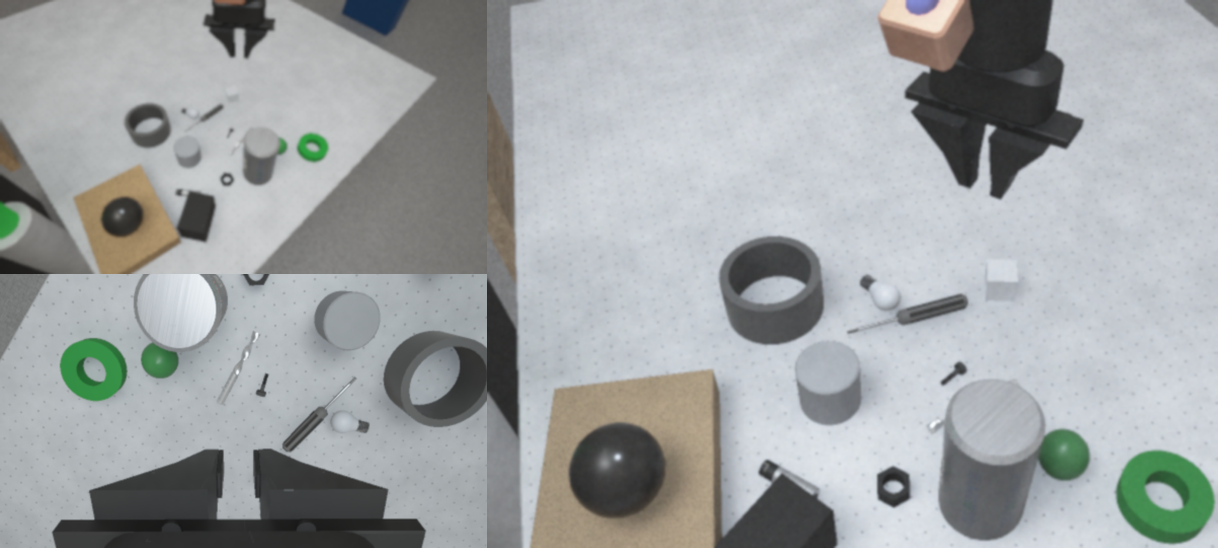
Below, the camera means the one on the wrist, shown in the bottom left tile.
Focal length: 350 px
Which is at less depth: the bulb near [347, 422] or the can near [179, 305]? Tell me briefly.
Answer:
Looks like the can.
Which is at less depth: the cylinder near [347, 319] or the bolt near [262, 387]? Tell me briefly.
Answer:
Looks like the cylinder.
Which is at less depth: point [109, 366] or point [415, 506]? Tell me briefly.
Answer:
Looks like point [109, 366].
